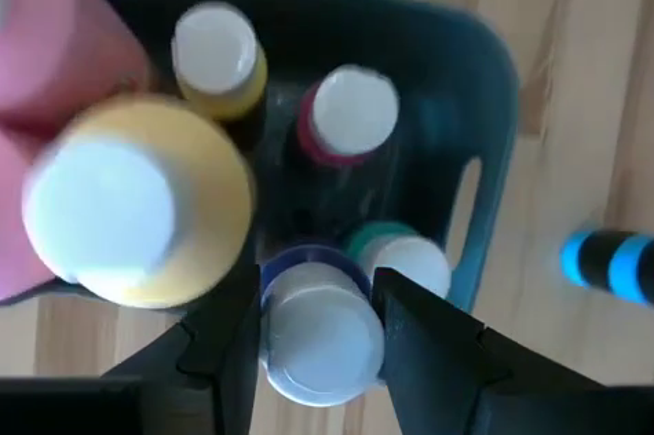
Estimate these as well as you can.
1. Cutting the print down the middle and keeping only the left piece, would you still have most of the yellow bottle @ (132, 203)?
yes
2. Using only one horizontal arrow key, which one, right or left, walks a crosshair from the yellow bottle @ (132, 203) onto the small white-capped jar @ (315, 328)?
right
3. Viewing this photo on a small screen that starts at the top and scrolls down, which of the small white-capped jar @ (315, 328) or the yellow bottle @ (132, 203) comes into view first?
the yellow bottle
